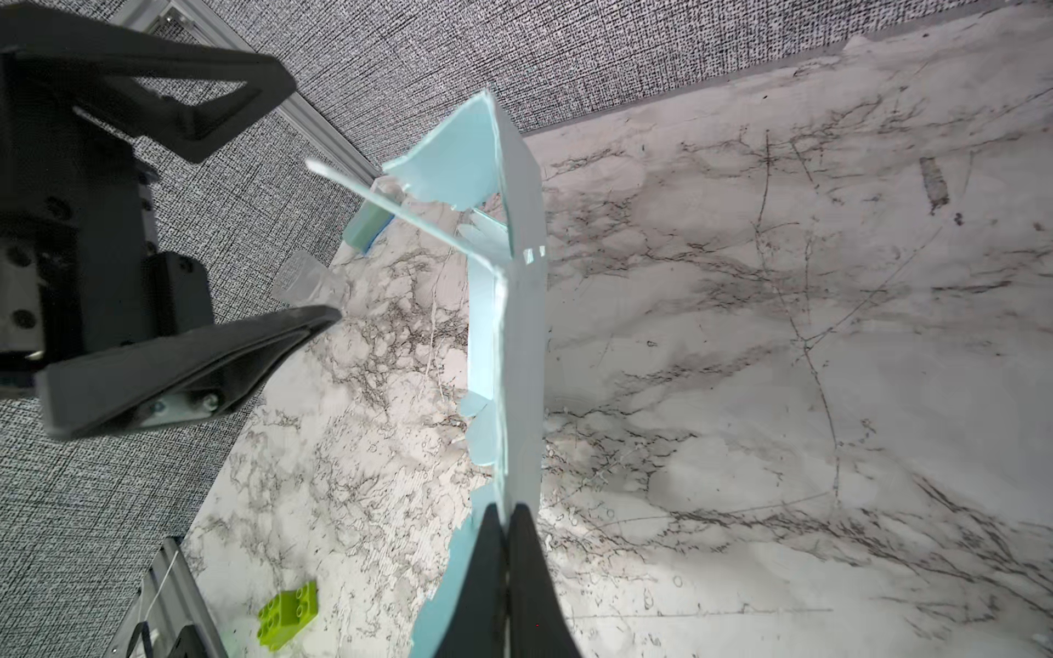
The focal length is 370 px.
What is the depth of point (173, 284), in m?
0.159
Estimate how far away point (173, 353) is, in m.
0.116
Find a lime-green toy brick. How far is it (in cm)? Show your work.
Location: (290, 608)
Opposite edges: (274, 597), (302, 628)
Size in pixels = sqrt((302 - 274)^2 + (628 - 597)^2) = 42 px
Physical size ≈ 4.0 cm
Distance = focal length * physical size / size in pixels = 370 * 4.0 / 42 = 35.2 cm
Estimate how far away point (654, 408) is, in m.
0.283
